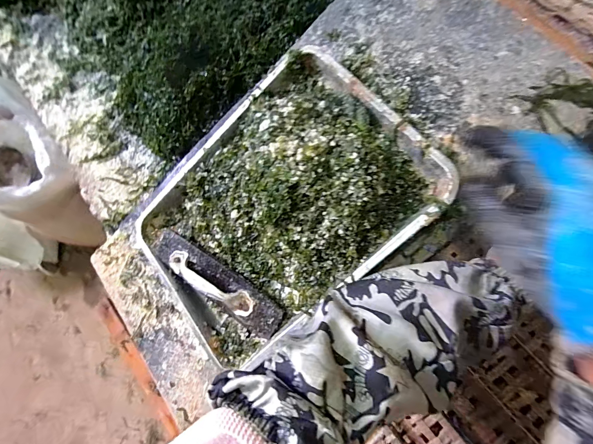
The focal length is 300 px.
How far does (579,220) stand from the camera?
17.9 centimetres

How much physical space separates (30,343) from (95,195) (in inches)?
46.43

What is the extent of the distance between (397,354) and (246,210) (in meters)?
0.26

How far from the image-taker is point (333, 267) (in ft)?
1.23

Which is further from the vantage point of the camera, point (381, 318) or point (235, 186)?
point (235, 186)

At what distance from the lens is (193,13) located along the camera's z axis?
25.24 inches

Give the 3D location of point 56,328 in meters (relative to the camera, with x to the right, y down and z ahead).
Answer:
(-1.058, 0.472, 1.310)

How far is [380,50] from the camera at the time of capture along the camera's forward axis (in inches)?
15.95

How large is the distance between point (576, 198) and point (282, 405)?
0.22 meters

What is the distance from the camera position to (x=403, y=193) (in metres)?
0.36

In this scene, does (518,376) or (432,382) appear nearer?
(432,382)

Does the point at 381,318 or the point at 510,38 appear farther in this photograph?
the point at 510,38

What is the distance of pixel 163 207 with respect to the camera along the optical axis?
46.0cm

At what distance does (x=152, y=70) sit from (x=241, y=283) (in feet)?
1.50

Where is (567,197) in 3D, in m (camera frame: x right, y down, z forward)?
(0.166, -0.015, 0.182)

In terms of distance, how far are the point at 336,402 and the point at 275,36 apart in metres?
0.64

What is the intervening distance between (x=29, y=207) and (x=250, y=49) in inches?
31.26

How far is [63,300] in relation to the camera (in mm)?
1317

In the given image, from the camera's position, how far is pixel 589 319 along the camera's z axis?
17.1 cm

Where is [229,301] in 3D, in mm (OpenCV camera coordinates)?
(-90, 107, 399)

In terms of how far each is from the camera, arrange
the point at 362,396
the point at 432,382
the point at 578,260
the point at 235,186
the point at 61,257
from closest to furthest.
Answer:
the point at 578,260 → the point at 362,396 → the point at 432,382 → the point at 235,186 → the point at 61,257

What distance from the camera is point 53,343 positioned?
1.28 meters

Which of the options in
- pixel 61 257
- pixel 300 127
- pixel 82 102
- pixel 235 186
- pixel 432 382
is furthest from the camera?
pixel 61 257
